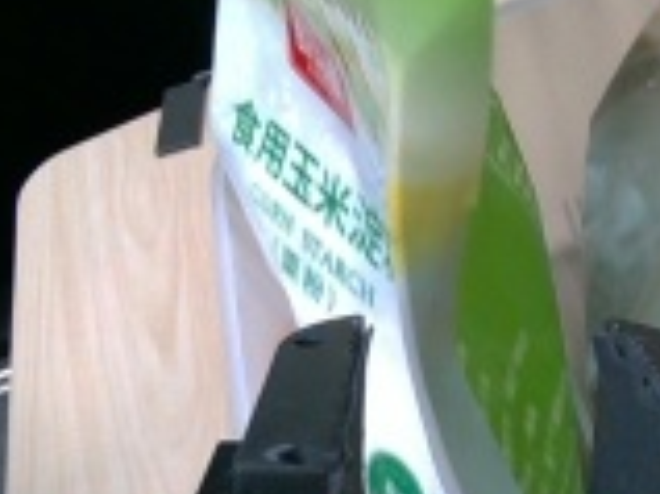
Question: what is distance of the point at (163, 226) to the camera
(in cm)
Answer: 38.8 cm

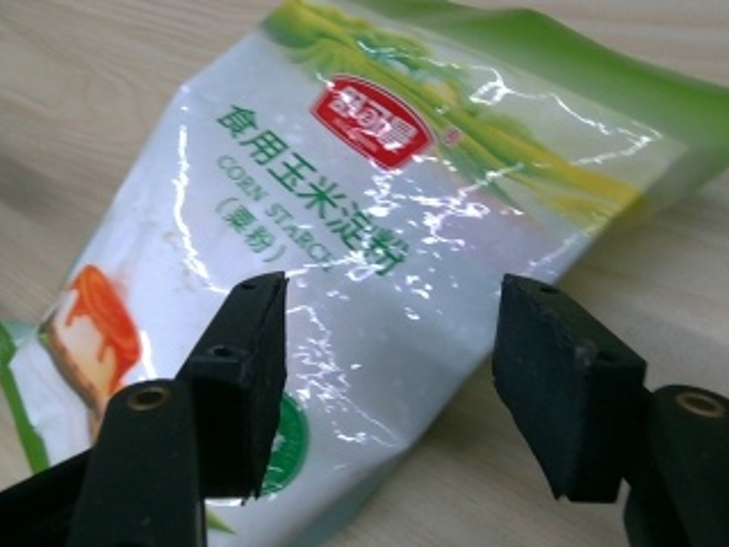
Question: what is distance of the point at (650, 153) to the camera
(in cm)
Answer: 12.2 cm

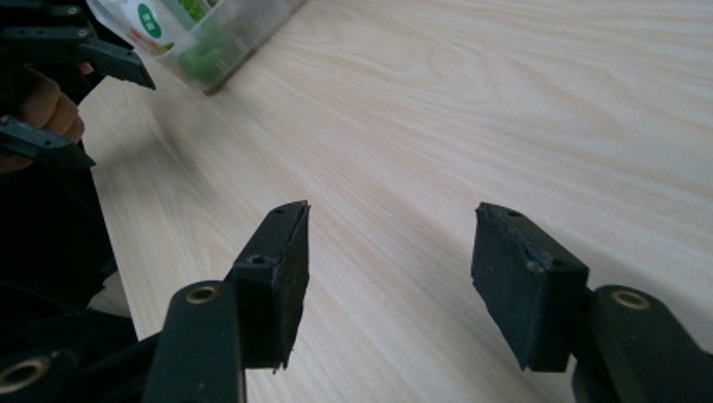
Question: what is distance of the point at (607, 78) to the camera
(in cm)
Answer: 16.1 cm

